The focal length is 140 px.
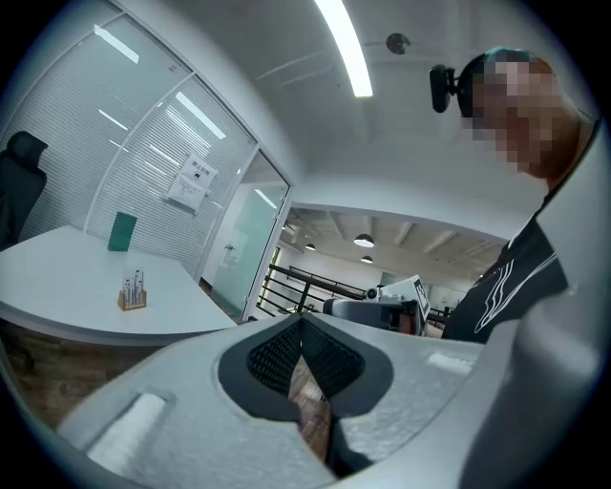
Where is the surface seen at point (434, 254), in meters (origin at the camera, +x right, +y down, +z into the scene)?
(5.605, 0.498, 4.933)

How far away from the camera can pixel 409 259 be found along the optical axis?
540.0 centimetres

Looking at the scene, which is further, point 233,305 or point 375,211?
point 233,305

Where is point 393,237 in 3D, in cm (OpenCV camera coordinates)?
(358.1, -22.5, 522.1)

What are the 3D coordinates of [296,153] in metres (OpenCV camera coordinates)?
(-0.134, -1.564, 2.272)

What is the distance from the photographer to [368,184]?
6.619 feet

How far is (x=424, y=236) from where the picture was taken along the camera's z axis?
14.661ft

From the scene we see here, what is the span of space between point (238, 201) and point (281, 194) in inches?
32.50

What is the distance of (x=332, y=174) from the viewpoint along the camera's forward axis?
7.689 feet

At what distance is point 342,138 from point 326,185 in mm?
1074

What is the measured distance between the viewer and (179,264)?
1.01m

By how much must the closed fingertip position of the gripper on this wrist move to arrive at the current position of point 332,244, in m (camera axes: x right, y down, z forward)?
(1.251, 0.035, 6.166)

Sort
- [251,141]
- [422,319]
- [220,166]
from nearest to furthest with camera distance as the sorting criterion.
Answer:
[422,319] < [220,166] < [251,141]

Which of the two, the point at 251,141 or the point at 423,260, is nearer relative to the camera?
the point at 251,141

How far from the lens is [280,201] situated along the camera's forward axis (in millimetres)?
2368

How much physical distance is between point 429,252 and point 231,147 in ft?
24.16

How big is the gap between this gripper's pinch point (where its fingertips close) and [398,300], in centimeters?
15.6

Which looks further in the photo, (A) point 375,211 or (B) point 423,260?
(B) point 423,260

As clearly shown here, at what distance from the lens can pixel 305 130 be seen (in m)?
2.30

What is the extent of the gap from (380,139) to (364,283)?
16.547 feet

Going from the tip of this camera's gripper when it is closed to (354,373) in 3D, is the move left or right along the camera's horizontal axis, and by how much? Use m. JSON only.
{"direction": "right", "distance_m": 0.017}

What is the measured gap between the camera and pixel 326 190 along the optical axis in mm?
2277

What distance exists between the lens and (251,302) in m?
2.07

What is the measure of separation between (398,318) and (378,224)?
211.19 inches

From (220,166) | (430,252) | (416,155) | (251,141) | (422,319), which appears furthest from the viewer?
(430,252)

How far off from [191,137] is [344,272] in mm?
6028

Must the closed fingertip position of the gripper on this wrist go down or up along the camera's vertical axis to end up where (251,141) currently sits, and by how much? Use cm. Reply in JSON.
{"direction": "up", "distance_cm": 132.2}
